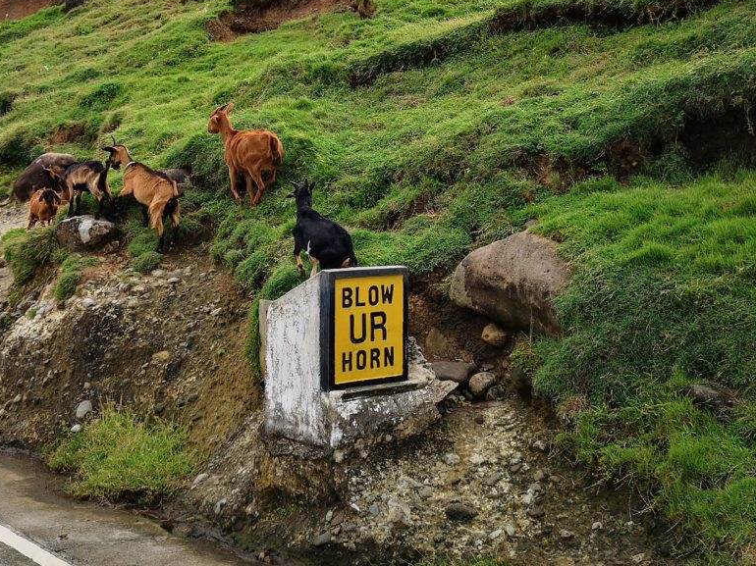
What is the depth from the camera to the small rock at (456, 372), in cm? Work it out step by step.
Edge pixels: (430, 367), (477, 368)
Physical size parallel to the image plane ~ 39.4 cm
Size in pixels = sqrt((477 - 430)**2 + (368 - 367)**2) = 47 px
Focal length ~ 860 px
Depth = focal length * physical size / size in pixels = 860 * 39.4 / 47 = 720.9 cm
